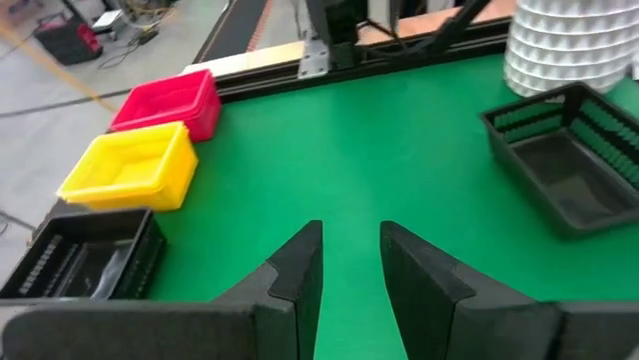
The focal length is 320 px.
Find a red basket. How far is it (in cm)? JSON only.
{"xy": [178, 98], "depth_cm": 57.4}
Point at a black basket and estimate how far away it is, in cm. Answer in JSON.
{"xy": [562, 135], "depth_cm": 36.4}
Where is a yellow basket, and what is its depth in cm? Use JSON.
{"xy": [134, 169], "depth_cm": 50.6}
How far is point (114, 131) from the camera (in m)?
0.502
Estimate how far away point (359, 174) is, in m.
0.407
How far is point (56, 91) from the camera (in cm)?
319.5
